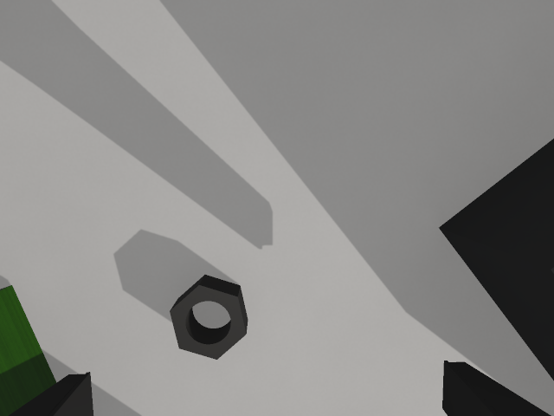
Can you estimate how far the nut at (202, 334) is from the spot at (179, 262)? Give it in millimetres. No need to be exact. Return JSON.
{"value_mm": 22}
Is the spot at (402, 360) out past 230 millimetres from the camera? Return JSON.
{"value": false}
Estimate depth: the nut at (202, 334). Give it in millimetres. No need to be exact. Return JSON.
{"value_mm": 110}
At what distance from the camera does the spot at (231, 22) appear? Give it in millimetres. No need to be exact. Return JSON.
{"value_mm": 105}
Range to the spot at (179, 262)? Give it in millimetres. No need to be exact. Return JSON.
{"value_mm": 112}
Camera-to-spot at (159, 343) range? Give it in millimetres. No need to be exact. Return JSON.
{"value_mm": 115}
